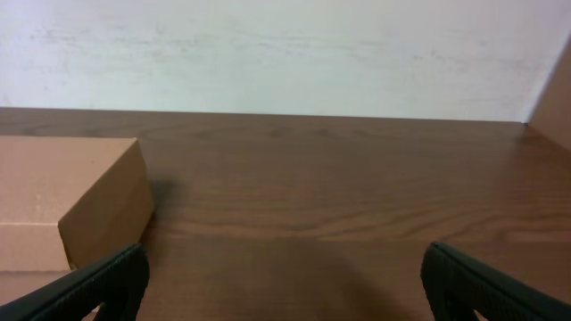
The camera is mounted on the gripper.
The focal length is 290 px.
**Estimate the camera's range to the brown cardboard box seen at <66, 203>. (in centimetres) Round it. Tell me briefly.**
Estimated at 21 cm.

